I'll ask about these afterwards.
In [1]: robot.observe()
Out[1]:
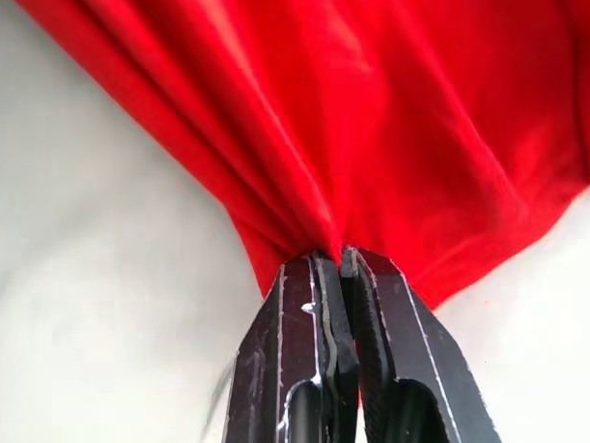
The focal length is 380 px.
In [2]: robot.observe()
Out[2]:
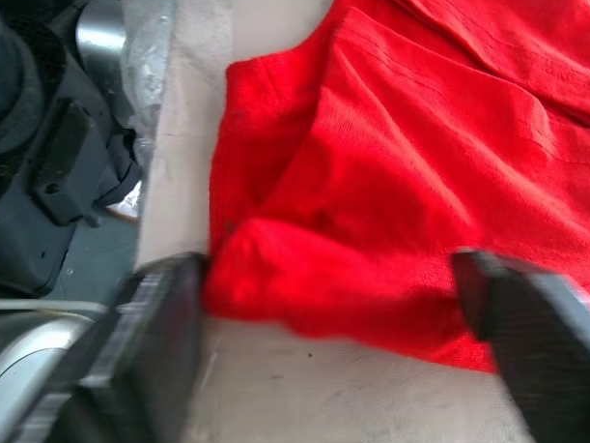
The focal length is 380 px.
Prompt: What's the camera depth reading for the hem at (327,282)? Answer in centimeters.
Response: about 9.1 cm

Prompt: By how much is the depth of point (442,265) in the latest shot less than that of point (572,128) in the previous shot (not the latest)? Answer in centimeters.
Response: 2.5 cm

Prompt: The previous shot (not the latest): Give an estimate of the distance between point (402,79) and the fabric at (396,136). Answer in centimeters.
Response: about 1.6 cm

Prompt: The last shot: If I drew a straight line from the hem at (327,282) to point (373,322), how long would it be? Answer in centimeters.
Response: about 1.7 cm

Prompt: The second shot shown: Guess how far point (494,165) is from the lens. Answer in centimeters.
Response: about 12.0 cm

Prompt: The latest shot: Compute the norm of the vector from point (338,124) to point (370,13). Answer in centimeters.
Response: about 6.0 cm

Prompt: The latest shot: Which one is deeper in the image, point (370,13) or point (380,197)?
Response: point (370,13)

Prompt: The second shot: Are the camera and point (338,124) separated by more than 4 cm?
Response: yes

